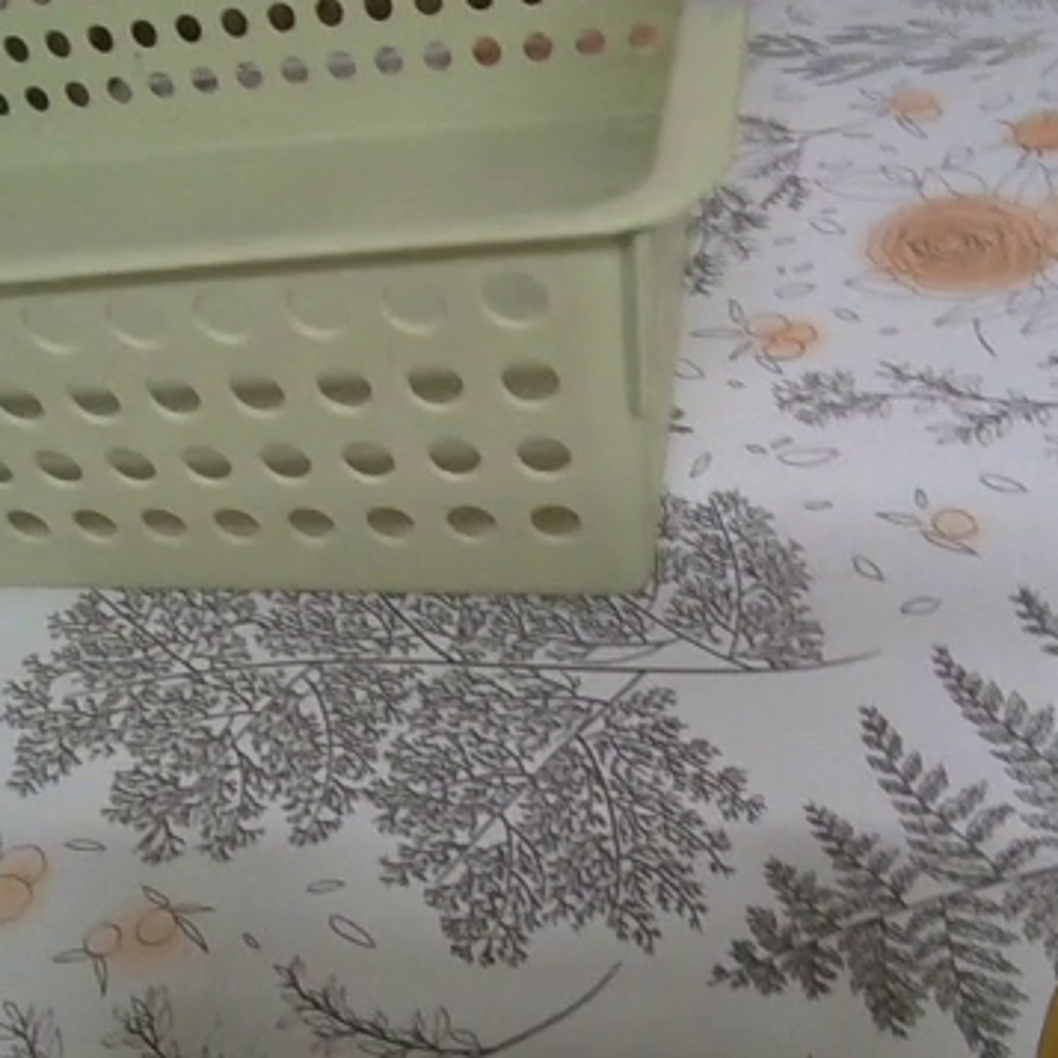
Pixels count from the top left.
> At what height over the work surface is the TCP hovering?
around 7.1 cm
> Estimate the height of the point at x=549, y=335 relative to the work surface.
around 6.4 cm
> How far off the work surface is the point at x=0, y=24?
around 4.8 cm
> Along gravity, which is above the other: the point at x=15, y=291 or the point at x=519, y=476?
the point at x=15, y=291
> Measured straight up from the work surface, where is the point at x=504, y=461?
around 3.9 cm
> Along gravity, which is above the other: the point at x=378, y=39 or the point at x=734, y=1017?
the point at x=378, y=39
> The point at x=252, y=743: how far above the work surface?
around 0.0 cm
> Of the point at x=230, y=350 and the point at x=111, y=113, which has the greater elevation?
the point at x=230, y=350
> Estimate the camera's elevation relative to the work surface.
around 16.3 cm
